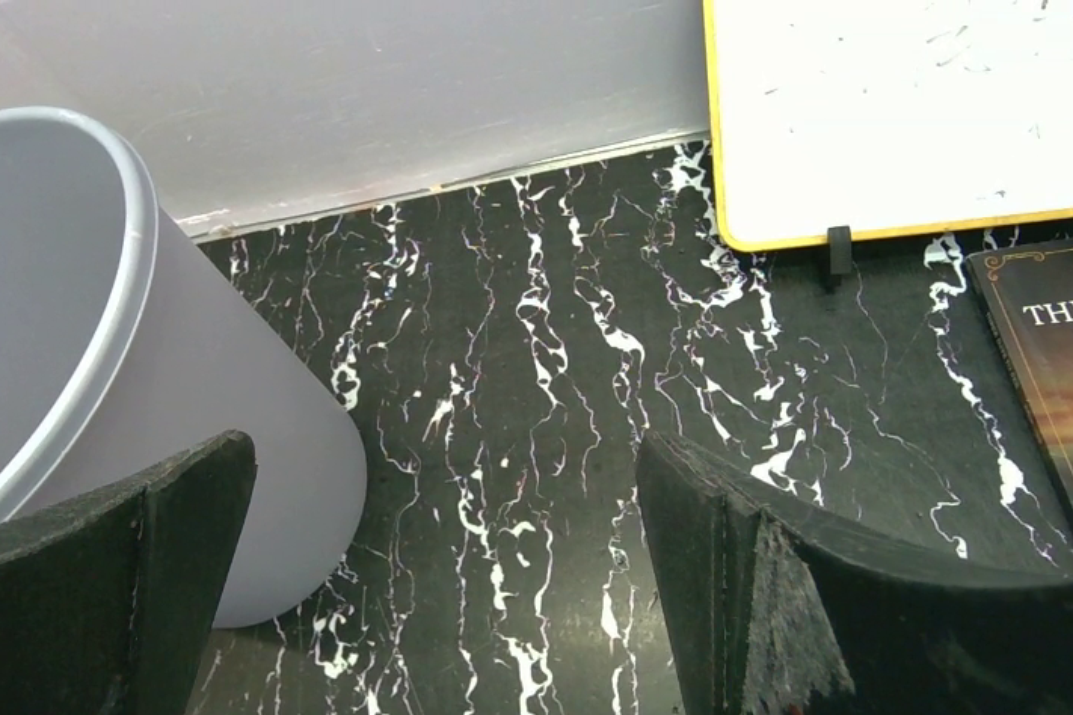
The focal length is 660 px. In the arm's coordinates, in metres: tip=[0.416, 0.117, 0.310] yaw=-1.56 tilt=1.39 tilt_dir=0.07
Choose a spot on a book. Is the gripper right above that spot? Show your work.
Book: pixel (1045, 285)
Spot straight below the gripper: (603, 617)
Offset right in the image ≈ 0.293 m
Offset up in the image ≈ 0.175 m
Image right, in the arm's axes = (cos(yaw), sin(yaw)) = (cos(-1.56), sin(-1.56)) = (0.011, -1.000)
Image up, in the arm's axes = (-sin(yaw), cos(yaw)) = (1.000, 0.011)
Move = offset right * image right + offset up * image up = 0.293 * (0.011, -1.000) + 0.175 * (1.000, 0.011) = (0.178, -0.291) m
Target = tip + move = (0.416, 0.117) + (0.178, -0.291) = (0.594, -0.174) m
Distance to move = sqrt(0.178^2 + (-0.291)^2) = 0.341 m
Lined up (within 0.02 m)? 0.341 >= 0.02, so no
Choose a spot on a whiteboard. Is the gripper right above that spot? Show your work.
Whiteboard: pixel (916, 113)
Spot straight below the gripper: (603, 617)
Offset right in the image ≈ 0.238 m
Offset up in the image ≈ 0.277 m
Image right, in the arm's axes = (cos(yaw), sin(yaw)) = (cos(-1.56), sin(-1.56)) = (0.011, -1.000)
Image up, in the arm's axes = (-sin(yaw), cos(yaw)) = (1.000, 0.011)
Move = offset right * image right + offset up * image up = 0.238 * (0.011, -1.000) + 0.277 * (1.000, 0.011) = (0.280, -0.235) m
Target = tip + move = (0.416, 0.117) + (0.280, -0.235) = (0.696, -0.118) m
Distance to move = sqrt(0.280^2 + (-0.235)^2) = 0.366 m
Lined up (within 0.02 m)? 0.366 >= 0.02, so no
